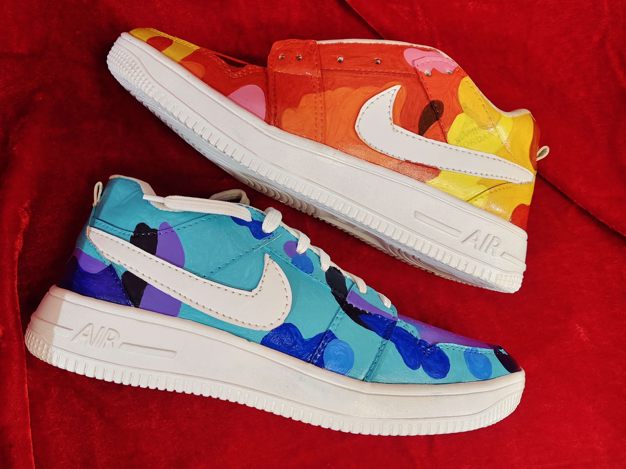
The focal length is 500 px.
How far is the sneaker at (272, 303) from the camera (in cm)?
29.0
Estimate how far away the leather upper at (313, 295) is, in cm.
29.0
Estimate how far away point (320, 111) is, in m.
0.270
